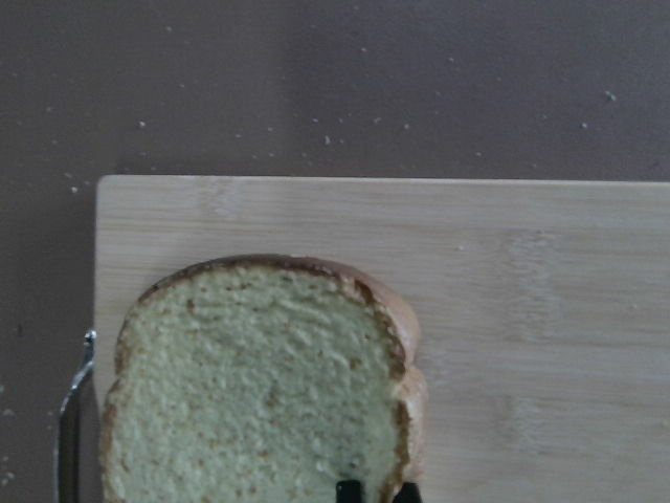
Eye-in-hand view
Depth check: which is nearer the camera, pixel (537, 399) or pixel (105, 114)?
pixel (537, 399)
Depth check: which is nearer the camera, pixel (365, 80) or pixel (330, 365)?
pixel (330, 365)
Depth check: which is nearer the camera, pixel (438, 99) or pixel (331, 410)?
pixel (331, 410)
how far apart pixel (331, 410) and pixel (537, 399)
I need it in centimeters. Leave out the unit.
7.3
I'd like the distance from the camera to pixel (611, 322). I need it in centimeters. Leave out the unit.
16.4
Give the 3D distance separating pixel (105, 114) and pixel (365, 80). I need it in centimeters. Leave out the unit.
11.3
